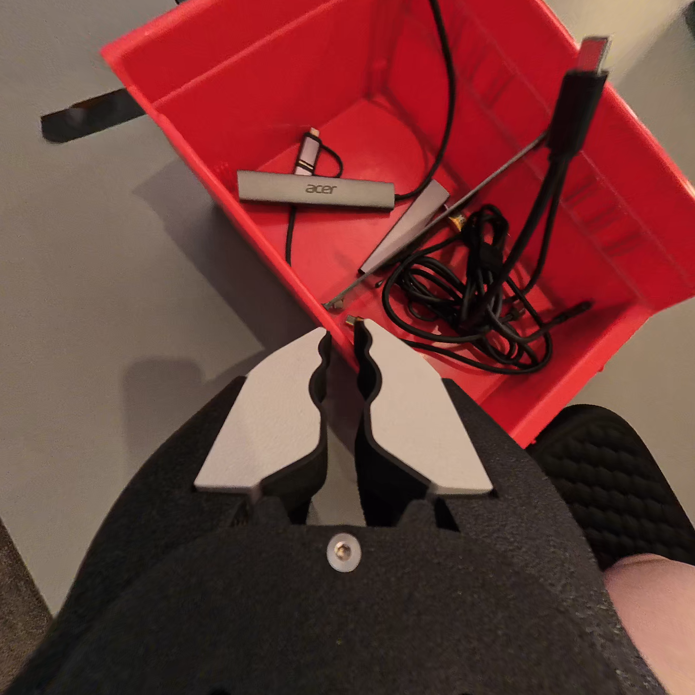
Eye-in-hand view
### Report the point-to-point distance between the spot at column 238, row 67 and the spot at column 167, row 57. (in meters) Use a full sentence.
The segment joining the spot at column 238, row 67 and the spot at column 167, row 57 has a length of 0.039 m.

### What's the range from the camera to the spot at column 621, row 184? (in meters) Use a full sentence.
The depth of the spot at column 621, row 184 is 0.173 m.

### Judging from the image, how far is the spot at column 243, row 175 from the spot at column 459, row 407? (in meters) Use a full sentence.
The segment joining the spot at column 243, row 175 and the spot at column 459, row 407 has a length of 0.215 m.

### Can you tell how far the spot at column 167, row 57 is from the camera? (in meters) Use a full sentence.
Along the camera's viewing axis, the spot at column 167, row 57 is 0.142 m out.

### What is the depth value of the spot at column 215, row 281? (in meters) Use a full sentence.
In this image, the depth of the spot at column 215, row 281 is roughly 0.222 m.

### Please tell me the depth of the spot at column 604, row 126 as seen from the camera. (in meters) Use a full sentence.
Seen from the camera, the spot at column 604, row 126 lies at a depth of 0.164 m.

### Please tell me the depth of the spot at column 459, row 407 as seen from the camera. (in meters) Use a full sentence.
The estimated depth of the spot at column 459, row 407 from the camera is 0.084 m.

